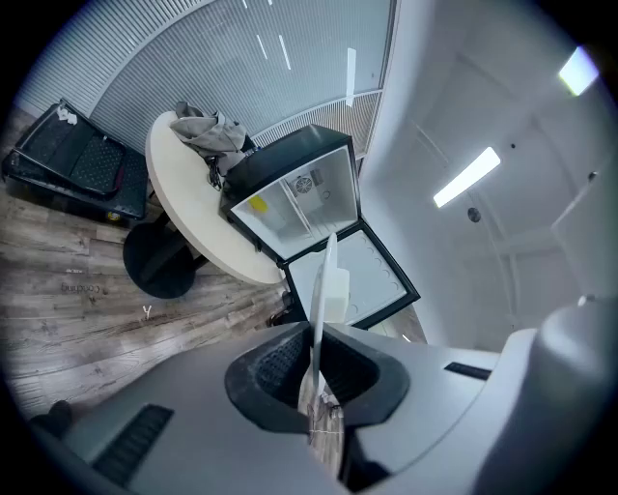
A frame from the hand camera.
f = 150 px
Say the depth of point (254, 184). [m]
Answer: ~0.390 m
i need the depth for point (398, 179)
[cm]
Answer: ~281.7 cm
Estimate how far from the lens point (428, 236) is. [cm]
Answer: ~261.7 cm
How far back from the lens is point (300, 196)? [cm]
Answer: ~70.2 cm
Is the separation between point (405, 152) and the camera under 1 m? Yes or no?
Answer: no
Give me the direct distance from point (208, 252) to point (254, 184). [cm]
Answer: ~23.0 cm
